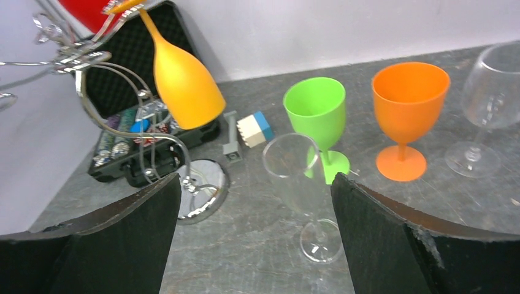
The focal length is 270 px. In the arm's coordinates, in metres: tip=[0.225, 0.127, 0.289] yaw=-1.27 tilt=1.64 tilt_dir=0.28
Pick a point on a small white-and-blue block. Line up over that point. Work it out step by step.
Small white-and-blue block: pixel (254, 128)
Spot straight below the gripper: below the image
Gap right in the image ≈ -0.091 m
Gap up in the image ≈ 0.327 m
Image right, in the arm's axes = (cos(yaw), sin(yaw)) = (cos(-1.27), sin(-1.27)) = (0.296, -0.955)
Image up, in the arm's axes = (-sin(yaw), cos(yaw)) = (0.955, 0.296)
Move = gap right · image right + gap up · image up = -0.091 · (0.296, -0.955) + 0.327 · (0.955, 0.296) = (0.285, 0.184) m
Goal = tip + move = (0.225, 0.127) + (0.285, 0.184) = (0.510, 0.311) m
Length of the move = √(0.285² + 0.184²) = 0.339 m
Lined up before the move (within 0.02 m)? 0.339 ≥ 0.02, so no
